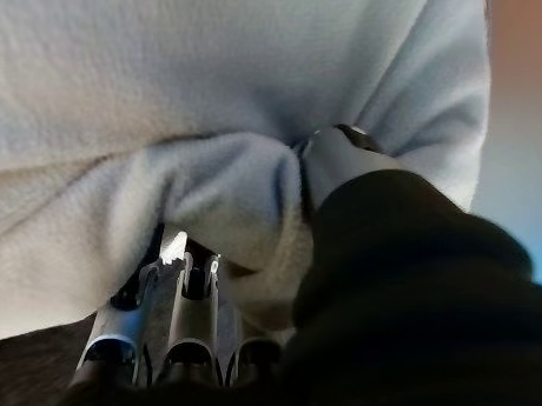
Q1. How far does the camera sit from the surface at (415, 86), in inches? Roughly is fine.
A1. 4 in

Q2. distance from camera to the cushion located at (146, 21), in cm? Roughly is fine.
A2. 7 cm

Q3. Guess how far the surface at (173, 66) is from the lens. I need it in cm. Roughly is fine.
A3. 8 cm

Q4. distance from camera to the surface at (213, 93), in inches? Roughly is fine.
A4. 3 in

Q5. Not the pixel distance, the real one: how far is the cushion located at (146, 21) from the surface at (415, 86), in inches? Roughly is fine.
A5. 3 in

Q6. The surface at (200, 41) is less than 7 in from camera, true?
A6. Yes

